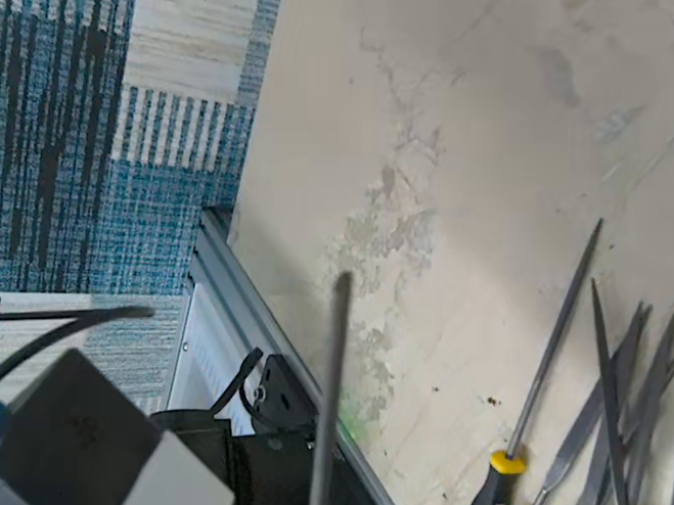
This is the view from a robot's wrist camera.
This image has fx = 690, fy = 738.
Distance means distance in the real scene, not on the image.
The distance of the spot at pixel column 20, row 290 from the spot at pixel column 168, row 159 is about 19.0 cm.
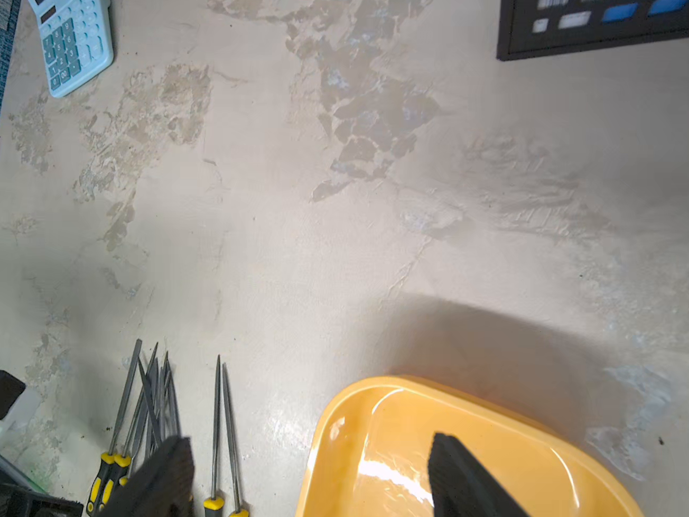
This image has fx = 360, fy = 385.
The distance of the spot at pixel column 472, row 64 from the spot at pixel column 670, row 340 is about 20.5 cm.
